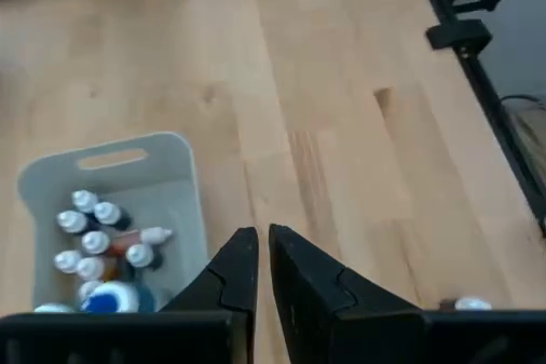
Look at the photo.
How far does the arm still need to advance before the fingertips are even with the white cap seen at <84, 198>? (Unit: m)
0.161 metres

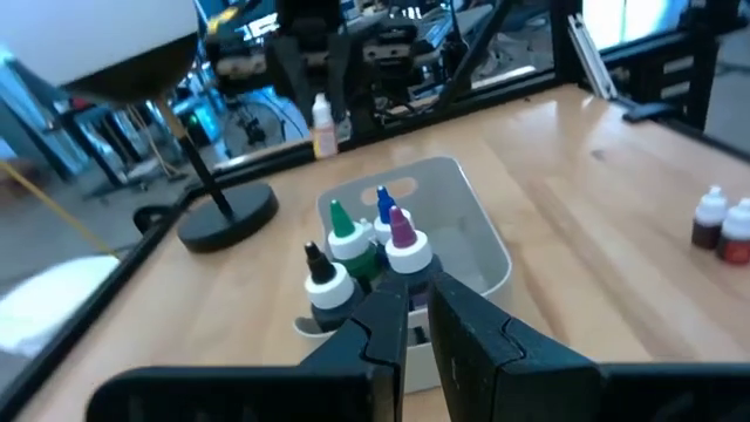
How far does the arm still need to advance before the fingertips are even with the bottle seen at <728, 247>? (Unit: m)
0.149 metres

